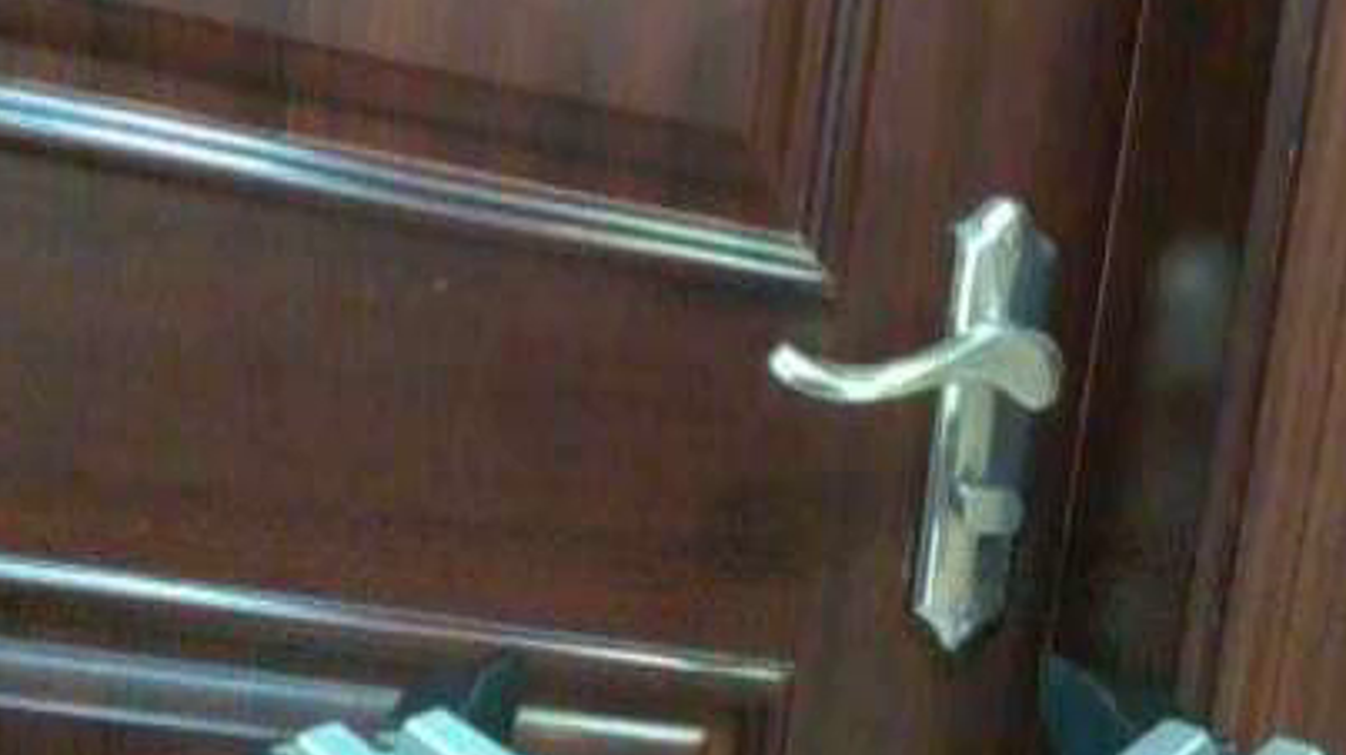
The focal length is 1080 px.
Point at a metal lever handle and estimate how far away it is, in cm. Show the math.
Position in the image: (1006, 359)
Edges: (769, 358), (1060, 368)
Size in the image = √((1060 - 769)² + (368 - 358)²) = 291 px
Actual size ≈ 11.4 cm
Distance = focal length × actual size / size in the image = 1080 × 11.4 / 291 = 42.3 cm
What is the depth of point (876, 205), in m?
0.449
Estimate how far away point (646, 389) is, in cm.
44.1
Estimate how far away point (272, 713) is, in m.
0.431
